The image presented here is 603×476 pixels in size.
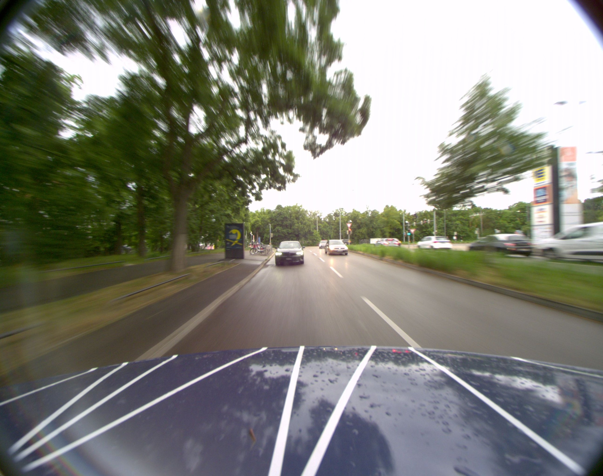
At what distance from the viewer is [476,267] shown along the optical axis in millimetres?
6798

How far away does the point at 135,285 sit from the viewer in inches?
259

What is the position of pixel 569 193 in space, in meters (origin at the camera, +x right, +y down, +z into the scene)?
(25.04, -4.41, 19.89)

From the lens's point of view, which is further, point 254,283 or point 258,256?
point 258,256

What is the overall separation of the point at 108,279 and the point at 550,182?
110 ft

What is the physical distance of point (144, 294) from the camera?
5.62m

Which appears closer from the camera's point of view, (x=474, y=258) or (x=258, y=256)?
(x=474, y=258)

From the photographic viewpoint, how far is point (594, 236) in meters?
8.71

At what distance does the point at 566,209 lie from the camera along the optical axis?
19901 millimetres

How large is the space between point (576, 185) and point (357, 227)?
52.1 metres

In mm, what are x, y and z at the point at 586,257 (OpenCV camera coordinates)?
(11997, 717, 8938)

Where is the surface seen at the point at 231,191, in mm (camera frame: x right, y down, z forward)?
(-4889, -3333, 14543)

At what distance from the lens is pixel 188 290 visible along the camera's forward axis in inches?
253

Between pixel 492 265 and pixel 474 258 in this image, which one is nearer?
pixel 492 265

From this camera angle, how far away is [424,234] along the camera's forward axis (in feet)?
231

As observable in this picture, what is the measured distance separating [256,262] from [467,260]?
11.1 m

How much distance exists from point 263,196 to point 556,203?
88.3 ft

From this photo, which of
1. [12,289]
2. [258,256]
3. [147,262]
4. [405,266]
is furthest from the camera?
[258,256]

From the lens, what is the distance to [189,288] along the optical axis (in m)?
6.53

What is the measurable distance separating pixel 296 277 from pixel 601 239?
12.4m

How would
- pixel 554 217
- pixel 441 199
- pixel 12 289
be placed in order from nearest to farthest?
pixel 12 289 → pixel 441 199 → pixel 554 217

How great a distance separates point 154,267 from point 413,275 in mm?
12543

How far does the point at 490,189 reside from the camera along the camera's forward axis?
7376mm
